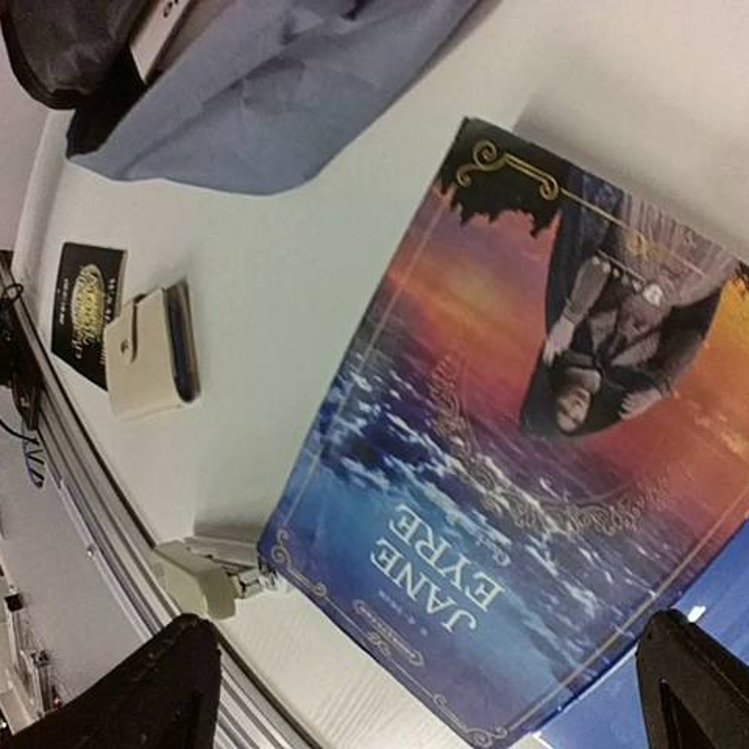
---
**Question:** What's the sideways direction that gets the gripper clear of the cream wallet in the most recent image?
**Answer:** Right.

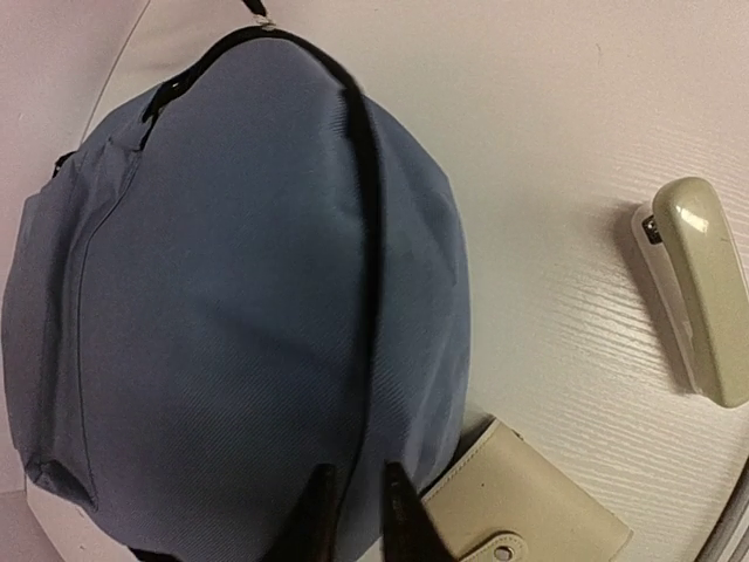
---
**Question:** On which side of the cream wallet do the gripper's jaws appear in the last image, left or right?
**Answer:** Left.

